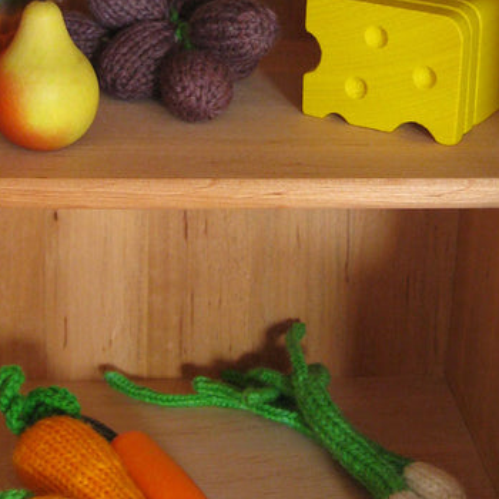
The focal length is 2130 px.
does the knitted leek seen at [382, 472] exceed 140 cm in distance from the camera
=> no
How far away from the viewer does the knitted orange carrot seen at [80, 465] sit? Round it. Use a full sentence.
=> The depth of the knitted orange carrot seen at [80, 465] is 96 cm.
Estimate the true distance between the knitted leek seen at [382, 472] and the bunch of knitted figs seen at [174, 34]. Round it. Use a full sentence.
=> The straight-line distance between the knitted leek seen at [382, 472] and the bunch of knitted figs seen at [174, 34] is 24 cm.
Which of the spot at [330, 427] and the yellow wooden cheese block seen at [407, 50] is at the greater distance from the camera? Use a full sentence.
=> Of the spot at [330, 427] and the yellow wooden cheese block seen at [407, 50], the one sitting further away is the spot at [330, 427].
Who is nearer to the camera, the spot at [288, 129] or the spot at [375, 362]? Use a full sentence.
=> From the camera's viewpoint, the closer of the spot at [288, 129] and the spot at [375, 362] is the spot at [288, 129].
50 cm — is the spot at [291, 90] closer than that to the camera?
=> no
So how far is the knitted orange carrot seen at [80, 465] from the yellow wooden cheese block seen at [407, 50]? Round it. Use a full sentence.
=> Going straight from the knitted orange carrot seen at [80, 465] to the yellow wooden cheese block seen at [407, 50] covers 24 cm.
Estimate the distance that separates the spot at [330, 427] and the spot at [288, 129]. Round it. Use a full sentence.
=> Between the spot at [330, 427] and the spot at [288, 129], the distance is 20 cm.
